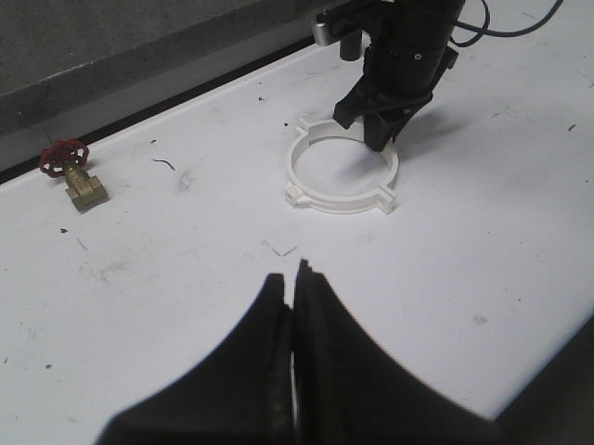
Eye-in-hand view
Less than 70 cm between the lens and the spot at <449, 167>? True or false?
true
How much distance lies between the spot at <221, 162> and the spot at <225, 63>, point to point, in cm?
17.1 cm
Say the depth of the spot at <481, 25>. [cm]
69.3 cm
Is the spot at <221, 162> in excess of 30 cm from the lens? True or false?
true
Under 100 cm from the camera, the spot at <86, 174>? True or false?
true
depth of the spot at <225, 63>
[cm]
61.4 cm
Give the 3D distance separating the spot at <481, 25> and the spot at <449, 167>. [cm]
32.2 cm
The spot at <124, 348> closer than 50 cm to the lens? True or false?
true
